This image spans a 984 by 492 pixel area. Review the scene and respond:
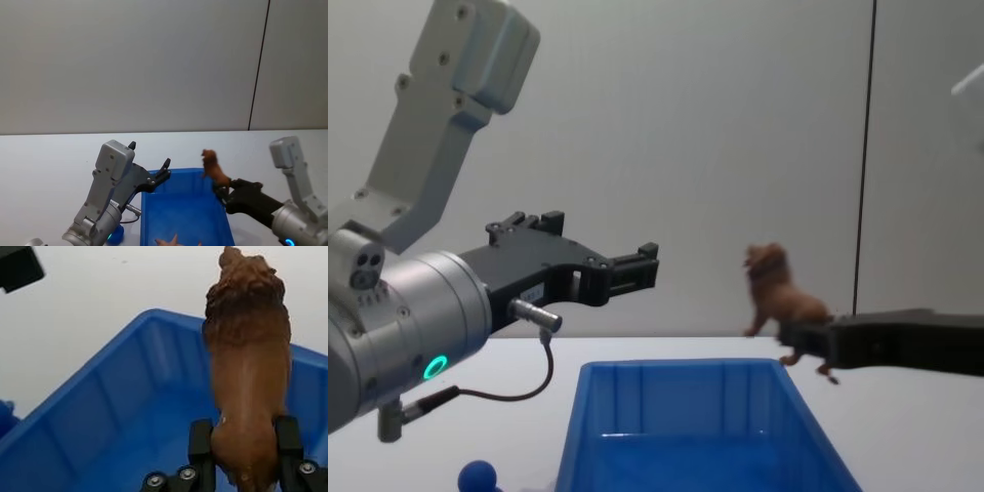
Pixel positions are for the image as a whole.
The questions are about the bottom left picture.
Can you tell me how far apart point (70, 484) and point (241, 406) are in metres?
0.211

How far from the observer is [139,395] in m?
0.373

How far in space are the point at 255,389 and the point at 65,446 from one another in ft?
0.644

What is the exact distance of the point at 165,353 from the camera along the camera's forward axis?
14.78 inches

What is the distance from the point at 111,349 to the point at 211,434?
0.186 m

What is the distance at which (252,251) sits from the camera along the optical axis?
52.6cm

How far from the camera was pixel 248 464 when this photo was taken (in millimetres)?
155

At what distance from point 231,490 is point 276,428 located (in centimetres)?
16.9

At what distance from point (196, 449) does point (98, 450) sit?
8.05 inches

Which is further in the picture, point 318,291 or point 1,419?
point 318,291

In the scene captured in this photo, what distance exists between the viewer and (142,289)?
0.512 m

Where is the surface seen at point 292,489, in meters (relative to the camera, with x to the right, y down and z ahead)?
(0.041, 0.038, 0.145)

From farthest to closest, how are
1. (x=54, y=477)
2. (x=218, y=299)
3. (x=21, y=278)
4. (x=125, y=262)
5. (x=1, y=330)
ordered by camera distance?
(x=125, y=262)
(x=1, y=330)
(x=54, y=477)
(x=21, y=278)
(x=218, y=299)

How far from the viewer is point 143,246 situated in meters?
0.580

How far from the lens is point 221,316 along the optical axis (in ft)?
0.552

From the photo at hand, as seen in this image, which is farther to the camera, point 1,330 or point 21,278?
point 1,330

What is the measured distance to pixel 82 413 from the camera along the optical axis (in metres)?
0.330

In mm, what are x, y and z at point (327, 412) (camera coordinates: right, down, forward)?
(111, 30, 307)

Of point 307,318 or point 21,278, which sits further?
point 307,318

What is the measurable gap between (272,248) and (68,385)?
0.318 m

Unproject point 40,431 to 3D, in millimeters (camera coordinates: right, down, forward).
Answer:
(-76, 38, 307)

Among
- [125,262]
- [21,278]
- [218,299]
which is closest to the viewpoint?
[218,299]

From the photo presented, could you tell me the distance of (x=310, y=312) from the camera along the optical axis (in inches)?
16.93
